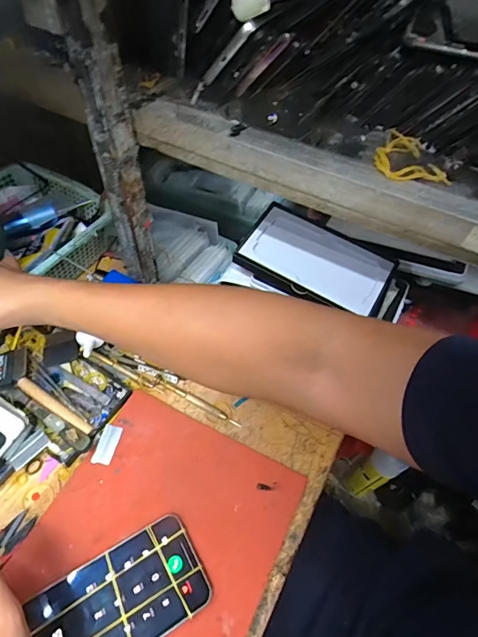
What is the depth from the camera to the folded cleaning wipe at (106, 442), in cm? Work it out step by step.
Opposite edges: (115, 426), (99, 464)
Real size parallel to the image plane ≈ 4.3 cm
Size in pixels = √((115 - 99)² + (464 - 426)²) = 41 px
Focal length ≈ 400 px
Distance = focal length × real size / size in pixels = 400 × 4.3 / 41 = 42.0 cm
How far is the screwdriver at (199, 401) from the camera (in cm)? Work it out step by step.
Opposite edges: (157, 380), (242, 426)
Real size parallel to the image plane ≈ 10.6 cm
Size in pixels = √((242 - 157)² + (426 - 380)²) = 97 px
Distance = focal length × real size / size in pixels = 400 × 10.6 / 97 = 43.7 cm
